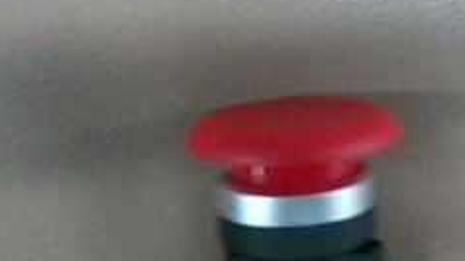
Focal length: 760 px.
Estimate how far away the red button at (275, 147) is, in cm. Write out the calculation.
Actual span ≈ 3.8 cm
Edge pixels: (196, 156), (399, 134)
Apparent span = √((399 - 196)² + (156 - 134)²) = 204 px
Distance = focal length × actual span / apparent span = 760 × 3.8 / 204 = 14.2 cm
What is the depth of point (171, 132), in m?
0.16
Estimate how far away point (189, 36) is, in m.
0.16
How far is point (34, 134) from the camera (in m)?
0.16
